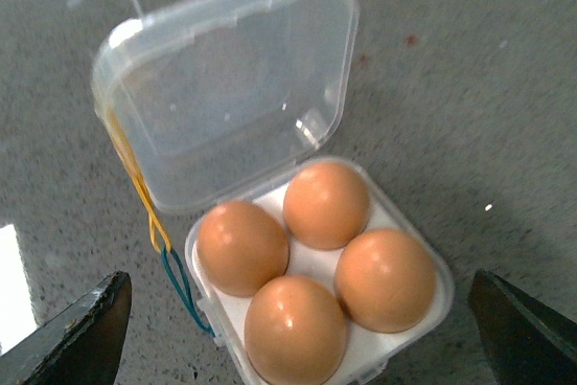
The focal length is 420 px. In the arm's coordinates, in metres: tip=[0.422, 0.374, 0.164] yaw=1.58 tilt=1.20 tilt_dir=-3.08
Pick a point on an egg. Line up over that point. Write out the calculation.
Egg: at (296, 321)
Going straight down, the gripper lands at: (299, 363)
Error right in the picture ≈ 0.000 m
Error up in the picture ≈ 0.013 m
Picture right, in the arm's axes = (cos(yaw), sin(yaw)) = (cos(1.58), sin(1.58)) = (-0.009, 1.000)
Picture up, in the arm's axes = (-sin(yaw), cos(yaw)) = (-1.000, -0.009)
Move = error right * picture right + error up * picture up = 0.000 * (-0.009, 1.000) + 0.013 * (-1.000, -0.009) = (-0.013, 0.000) m
Target = tip + move = (0.422, 0.374) + (-0.013, 0.000) = (0.409, 0.374) m
Length of the move = sqrt((-0.013)^2 + 0.000^2) = 0.013 m
Lined up before moving (within 0.02 m)? 0.013 < 0.02, so yes
